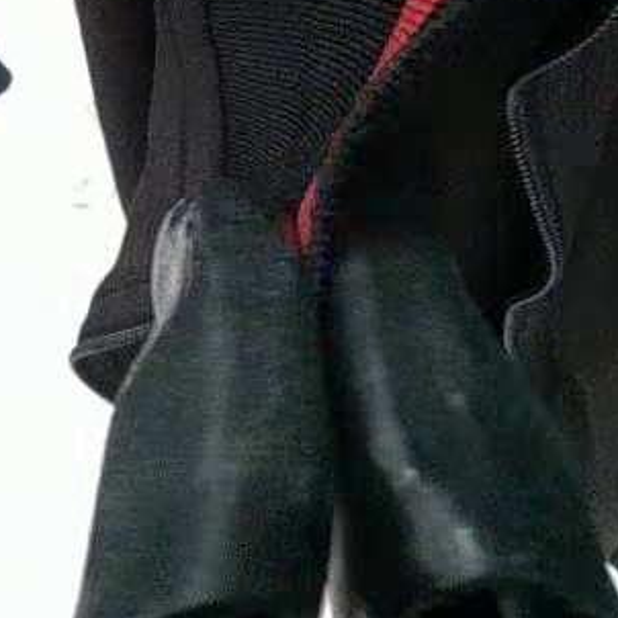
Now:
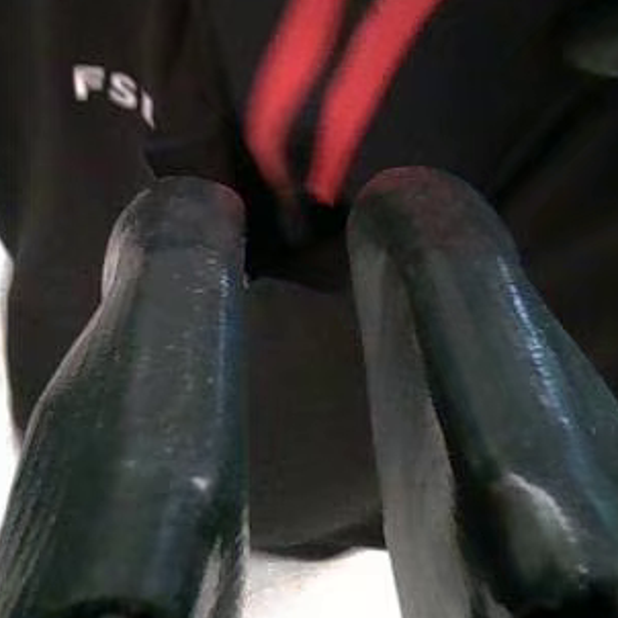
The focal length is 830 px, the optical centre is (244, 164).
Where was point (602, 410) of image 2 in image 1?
on the gripper
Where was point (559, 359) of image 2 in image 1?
on the gripper
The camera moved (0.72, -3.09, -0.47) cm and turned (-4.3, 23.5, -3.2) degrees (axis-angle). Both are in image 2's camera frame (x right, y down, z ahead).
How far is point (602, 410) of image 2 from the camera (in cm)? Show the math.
In image 1: it moves with the camera, so can't triangulate
Estimated depth: about 6.1 cm
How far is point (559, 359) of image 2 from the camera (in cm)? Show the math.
In image 1: it moves with the camera, so can't triangulate
Estimated depth: about 6.4 cm
